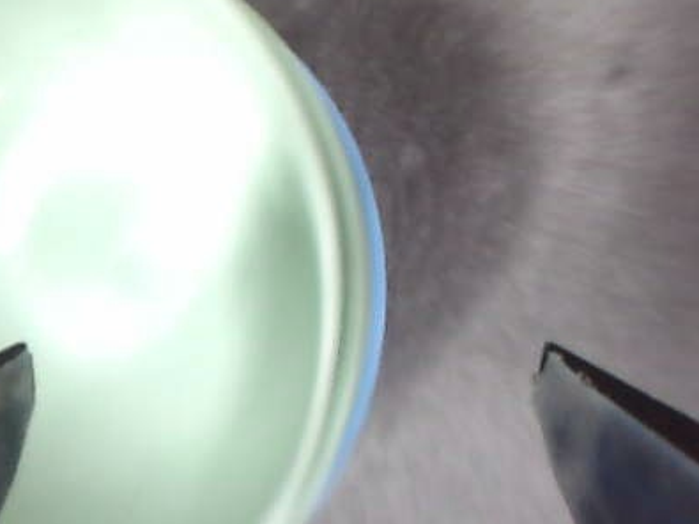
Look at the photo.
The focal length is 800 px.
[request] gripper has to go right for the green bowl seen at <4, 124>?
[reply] nope
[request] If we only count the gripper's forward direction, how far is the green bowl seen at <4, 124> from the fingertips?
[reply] 0.082 metres
